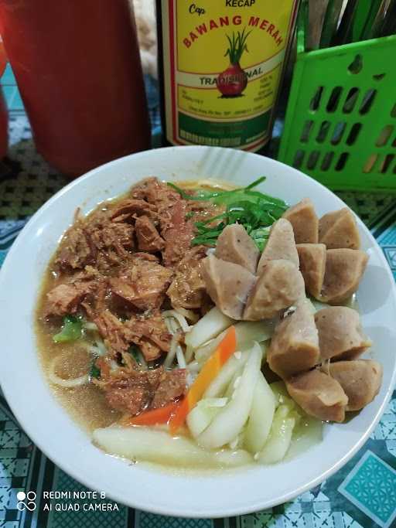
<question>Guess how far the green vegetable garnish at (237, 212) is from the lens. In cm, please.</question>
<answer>It's roughly 36.9 centimeters from the lens.</answer>
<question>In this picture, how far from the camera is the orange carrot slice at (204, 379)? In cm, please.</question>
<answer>Somewhere near 31.2 centimeters.</answer>
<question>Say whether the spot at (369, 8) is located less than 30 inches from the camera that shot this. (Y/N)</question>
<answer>Y</answer>
